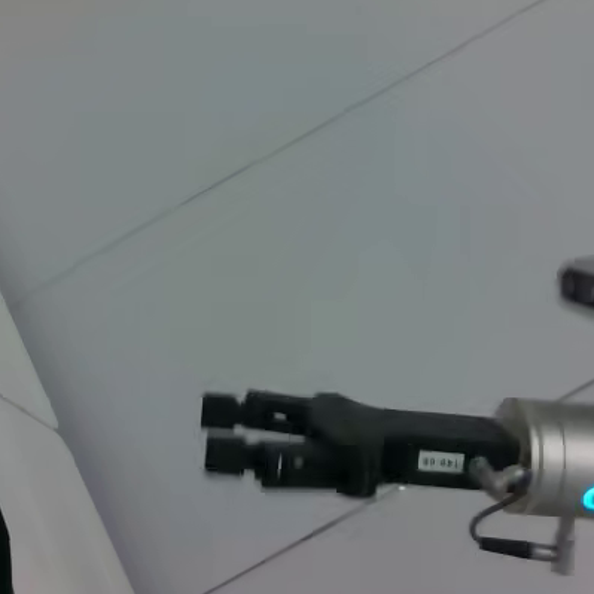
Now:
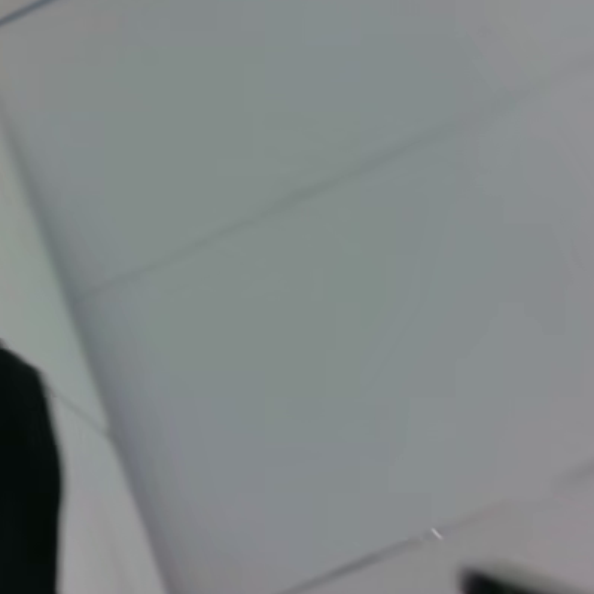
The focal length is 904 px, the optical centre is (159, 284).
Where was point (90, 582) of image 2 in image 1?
[48, 584]
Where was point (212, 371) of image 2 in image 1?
[160, 359]
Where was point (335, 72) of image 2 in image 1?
[259, 51]
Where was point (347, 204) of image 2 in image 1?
[281, 182]
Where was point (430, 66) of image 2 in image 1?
[352, 38]
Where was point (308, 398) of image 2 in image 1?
[257, 378]
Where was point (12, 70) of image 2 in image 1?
out of view
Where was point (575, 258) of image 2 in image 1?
[505, 218]
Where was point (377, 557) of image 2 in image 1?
[336, 529]
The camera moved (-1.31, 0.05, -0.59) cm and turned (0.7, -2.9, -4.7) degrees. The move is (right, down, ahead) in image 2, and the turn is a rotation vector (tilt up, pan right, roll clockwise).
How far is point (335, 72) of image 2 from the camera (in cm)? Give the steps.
In image 1: (259, 51)
Lens distortion: small
With the camera's turn undone = (259, 51) rotated by (-0.7, 2.9, 4.7) degrees = (324, 72)
Disparity in x = 324 − 335 = -11 px
Pixels from centre = 324 − 159 = 165 px
Depth = (focal length × move right − pixels from centre × move ahead) ÷ disparity = (904 × (-1.31) − 165 × (-0.59)) ÷ (-11) = (-1184.24 − (-97.35)) ÷ (-11) = -1086.89 ÷ (-11) = 98.8 cm
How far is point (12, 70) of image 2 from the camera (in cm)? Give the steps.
In image 1: out of view, so can't triangulate
Depth ≈ 110.1 cm
